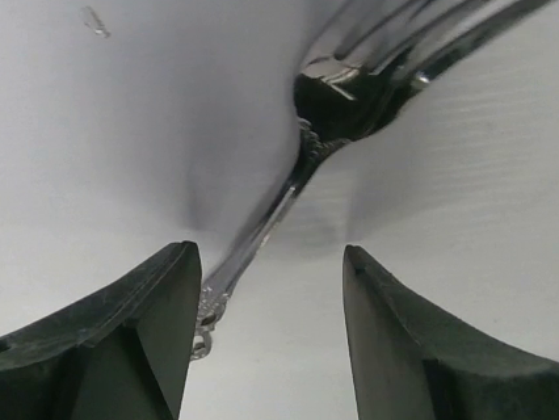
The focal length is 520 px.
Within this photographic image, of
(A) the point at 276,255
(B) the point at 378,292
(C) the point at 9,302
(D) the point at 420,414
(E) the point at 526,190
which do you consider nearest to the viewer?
(D) the point at 420,414

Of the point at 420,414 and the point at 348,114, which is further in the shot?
the point at 348,114

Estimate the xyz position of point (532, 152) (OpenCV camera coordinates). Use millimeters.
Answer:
(62, -14, 125)

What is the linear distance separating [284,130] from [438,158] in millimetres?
40

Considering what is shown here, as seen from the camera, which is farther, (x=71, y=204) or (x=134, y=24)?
(x=71, y=204)

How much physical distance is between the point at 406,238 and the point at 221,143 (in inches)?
2.45

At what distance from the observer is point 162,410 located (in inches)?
4.33

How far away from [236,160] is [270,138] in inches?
0.48

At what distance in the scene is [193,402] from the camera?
0.853ft

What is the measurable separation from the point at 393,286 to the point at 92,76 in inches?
3.24

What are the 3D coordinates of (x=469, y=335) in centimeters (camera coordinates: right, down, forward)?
(3.0, 2.0, 8.2)

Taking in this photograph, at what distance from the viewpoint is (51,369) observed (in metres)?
0.060

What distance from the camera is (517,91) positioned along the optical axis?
0.368 ft

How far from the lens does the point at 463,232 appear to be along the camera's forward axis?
14.9 cm

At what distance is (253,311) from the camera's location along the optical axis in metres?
0.190

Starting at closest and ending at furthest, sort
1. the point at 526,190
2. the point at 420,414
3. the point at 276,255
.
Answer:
1. the point at 420,414
2. the point at 526,190
3. the point at 276,255

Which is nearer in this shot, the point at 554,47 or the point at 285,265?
the point at 554,47

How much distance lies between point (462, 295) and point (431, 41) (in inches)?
3.85

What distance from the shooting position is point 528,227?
145mm

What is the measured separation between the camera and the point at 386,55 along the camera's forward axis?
10.9 centimetres

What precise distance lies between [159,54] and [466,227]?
0.315 ft

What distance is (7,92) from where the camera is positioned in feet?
0.405

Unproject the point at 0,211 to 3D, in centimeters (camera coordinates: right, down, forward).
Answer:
(-8.6, 0.1, 15.8)
